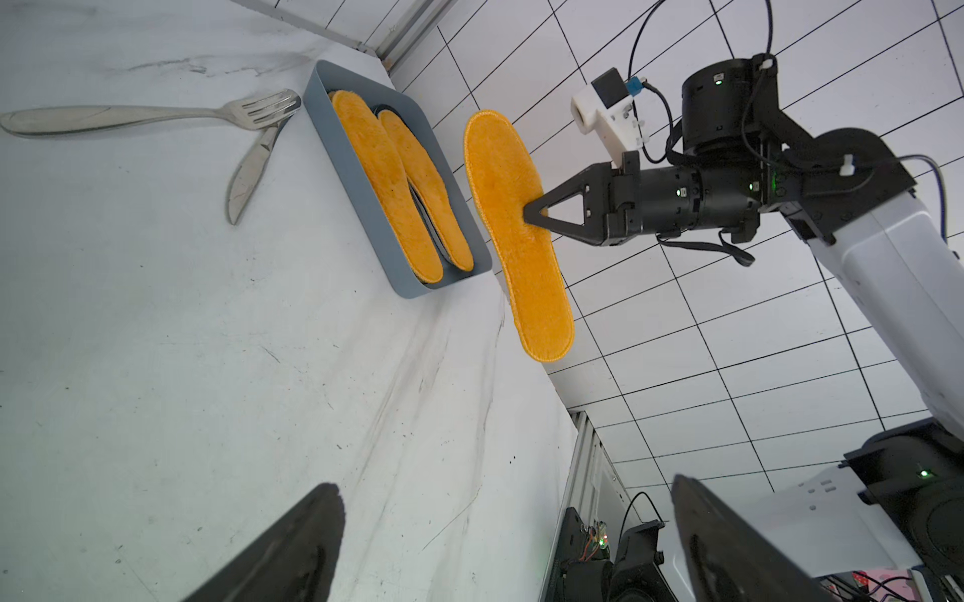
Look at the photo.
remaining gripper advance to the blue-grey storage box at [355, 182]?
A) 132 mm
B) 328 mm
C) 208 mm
B
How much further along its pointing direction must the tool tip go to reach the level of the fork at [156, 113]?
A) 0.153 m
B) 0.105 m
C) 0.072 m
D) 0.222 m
D
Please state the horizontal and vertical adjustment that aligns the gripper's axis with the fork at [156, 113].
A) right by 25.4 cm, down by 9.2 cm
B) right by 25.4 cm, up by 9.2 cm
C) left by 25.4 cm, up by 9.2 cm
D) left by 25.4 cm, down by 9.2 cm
C
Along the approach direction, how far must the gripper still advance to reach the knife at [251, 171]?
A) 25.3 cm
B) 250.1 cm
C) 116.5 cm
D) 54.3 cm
A
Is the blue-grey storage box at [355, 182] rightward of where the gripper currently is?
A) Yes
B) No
B
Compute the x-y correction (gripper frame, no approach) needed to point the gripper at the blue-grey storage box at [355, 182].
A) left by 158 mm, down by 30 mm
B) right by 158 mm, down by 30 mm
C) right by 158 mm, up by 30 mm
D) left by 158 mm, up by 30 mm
D
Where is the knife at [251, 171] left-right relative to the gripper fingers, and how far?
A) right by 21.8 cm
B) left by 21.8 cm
B
